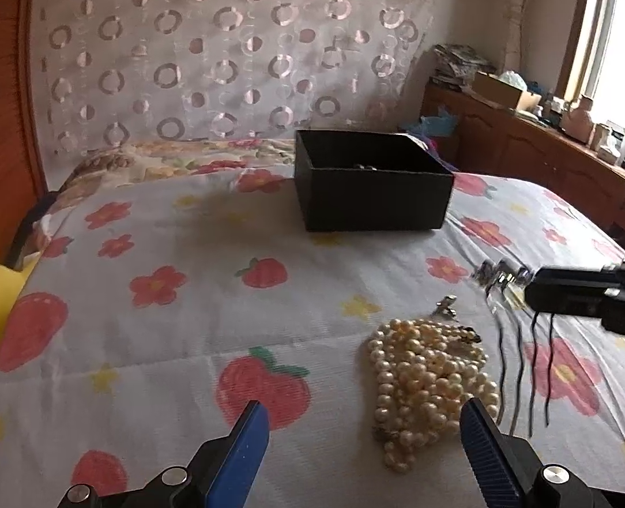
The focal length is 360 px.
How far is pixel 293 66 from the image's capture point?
1.870 meters

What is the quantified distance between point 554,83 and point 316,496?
2286 mm

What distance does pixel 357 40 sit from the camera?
183.8cm

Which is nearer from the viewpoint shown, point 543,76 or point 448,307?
point 448,307

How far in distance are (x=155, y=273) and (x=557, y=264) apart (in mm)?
363

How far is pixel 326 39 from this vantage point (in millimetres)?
1810

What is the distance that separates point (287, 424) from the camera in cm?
15.5

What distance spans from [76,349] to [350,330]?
0.178 meters

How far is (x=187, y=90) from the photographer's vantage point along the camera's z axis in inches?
69.71

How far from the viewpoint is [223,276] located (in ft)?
0.814

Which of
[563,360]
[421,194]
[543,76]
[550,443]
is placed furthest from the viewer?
[543,76]

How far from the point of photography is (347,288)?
24.2cm

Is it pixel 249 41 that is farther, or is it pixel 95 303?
pixel 249 41

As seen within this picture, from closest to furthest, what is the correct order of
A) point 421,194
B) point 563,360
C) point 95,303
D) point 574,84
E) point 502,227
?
point 563,360 → point 95,303 → point 421,194 → point 502,227 → point 574,84

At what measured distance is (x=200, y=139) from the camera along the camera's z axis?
1.961m

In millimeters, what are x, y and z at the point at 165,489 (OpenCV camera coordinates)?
(-37, 51, 63)

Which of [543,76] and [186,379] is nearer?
[186,379]

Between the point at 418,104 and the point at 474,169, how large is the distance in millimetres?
678

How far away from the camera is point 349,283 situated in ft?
0.812

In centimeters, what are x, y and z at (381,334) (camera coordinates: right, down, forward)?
(4.0, 4.7, 20.1)

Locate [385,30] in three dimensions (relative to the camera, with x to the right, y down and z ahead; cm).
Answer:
(37.3, -138.3, 182.4)

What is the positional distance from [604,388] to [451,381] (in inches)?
5.11
